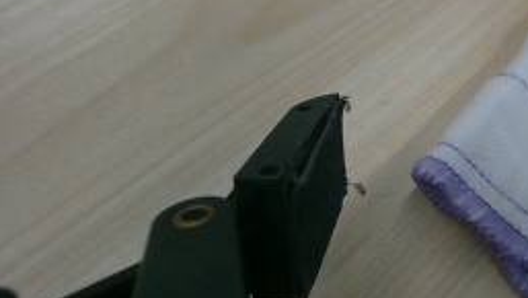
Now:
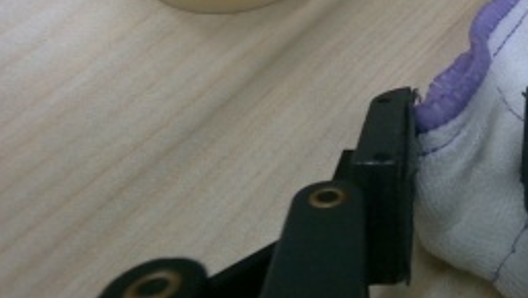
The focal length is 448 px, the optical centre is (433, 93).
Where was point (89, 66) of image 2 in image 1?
out of view
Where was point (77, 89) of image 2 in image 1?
out of view
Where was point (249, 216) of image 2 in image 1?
out of view
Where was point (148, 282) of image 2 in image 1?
on the gripper
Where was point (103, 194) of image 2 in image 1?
out of view
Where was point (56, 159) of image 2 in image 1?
out of view
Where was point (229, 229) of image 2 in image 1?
out of view
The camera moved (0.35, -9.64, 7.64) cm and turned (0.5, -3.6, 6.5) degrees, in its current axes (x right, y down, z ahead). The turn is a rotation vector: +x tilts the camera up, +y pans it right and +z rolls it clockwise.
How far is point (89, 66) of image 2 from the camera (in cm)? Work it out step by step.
Same point in image 1: out of view, so can't triangulate
Depth ~ 12.3 cm
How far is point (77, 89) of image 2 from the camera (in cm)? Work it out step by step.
Same point in image 1: out of view, so can't triangulate
Depth ~ 12.0 cm
